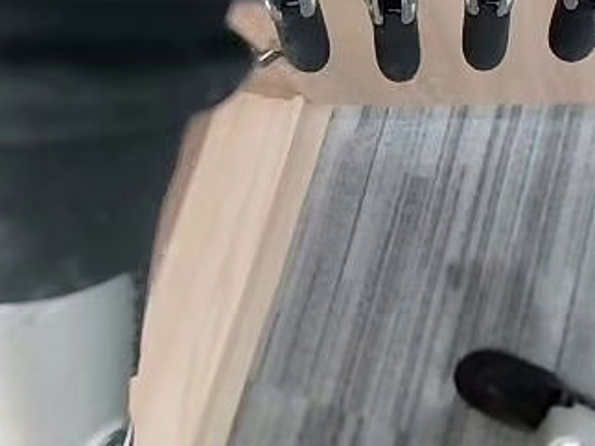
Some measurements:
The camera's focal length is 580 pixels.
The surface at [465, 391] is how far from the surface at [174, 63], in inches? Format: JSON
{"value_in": 22.3}

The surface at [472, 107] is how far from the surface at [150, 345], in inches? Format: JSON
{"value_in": 17.1}

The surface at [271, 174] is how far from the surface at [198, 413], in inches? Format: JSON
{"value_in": 10.1}

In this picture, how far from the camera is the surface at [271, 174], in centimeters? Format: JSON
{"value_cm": 63.8}

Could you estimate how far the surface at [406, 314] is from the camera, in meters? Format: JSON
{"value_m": 0.614}

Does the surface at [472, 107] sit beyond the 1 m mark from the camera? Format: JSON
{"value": false}

